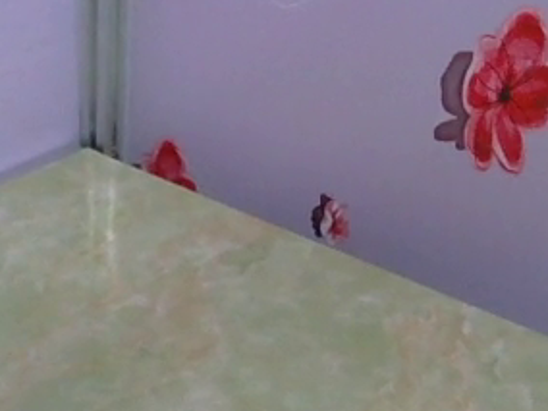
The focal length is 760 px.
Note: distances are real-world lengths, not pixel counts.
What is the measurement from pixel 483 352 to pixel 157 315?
0.21 metres

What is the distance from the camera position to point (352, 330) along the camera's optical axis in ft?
1.64

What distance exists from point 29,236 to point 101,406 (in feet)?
0.61

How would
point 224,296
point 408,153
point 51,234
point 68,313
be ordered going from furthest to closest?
point 408,153 → point 51,234 → point 224,296 → point 68,313

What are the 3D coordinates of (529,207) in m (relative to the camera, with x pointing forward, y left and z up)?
(0.568, -0.193, -0.002)

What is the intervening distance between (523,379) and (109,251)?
297mm

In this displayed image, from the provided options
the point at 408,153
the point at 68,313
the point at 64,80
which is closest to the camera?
the point at 68,313

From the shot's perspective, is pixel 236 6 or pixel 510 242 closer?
pixel 510 242

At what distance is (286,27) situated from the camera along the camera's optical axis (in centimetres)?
62.2

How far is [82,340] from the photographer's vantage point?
458 mm

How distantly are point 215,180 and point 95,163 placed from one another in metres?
0.11

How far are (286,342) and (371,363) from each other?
0.181 feet

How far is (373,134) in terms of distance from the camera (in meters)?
0.62

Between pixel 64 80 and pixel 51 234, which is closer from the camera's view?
pixel 51 234

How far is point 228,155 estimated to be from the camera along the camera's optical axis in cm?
69.7

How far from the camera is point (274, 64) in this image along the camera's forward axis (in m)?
0.64

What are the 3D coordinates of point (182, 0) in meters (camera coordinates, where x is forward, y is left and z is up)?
(0.663, 0.079, 0.176)

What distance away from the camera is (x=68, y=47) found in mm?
687

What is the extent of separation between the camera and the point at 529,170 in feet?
1.83

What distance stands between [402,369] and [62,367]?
205mm

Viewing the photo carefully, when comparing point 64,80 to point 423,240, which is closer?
point 423,240

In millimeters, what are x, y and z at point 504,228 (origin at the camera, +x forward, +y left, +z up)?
(584, -179, -18)

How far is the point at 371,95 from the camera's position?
605 millimetres
